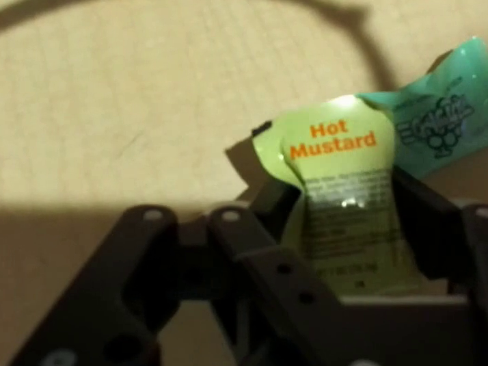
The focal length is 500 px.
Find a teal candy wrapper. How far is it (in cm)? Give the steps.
Pixel: (451, 112)
Opposite edges: (424, 76), (463, 156)
Span in pixels = √((463 - 424)² + (156 - 76)²) = 89 px
Real span ≈ 3.0 cm
Distance from the camera = focal length × real span / span in pixels = 500 × 3.0 / 89 = 16.9 cm
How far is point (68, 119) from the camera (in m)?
0.176
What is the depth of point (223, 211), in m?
0.127
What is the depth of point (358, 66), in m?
0.186
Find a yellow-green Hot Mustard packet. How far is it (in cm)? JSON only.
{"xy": [327, 145], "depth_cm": 15.8}
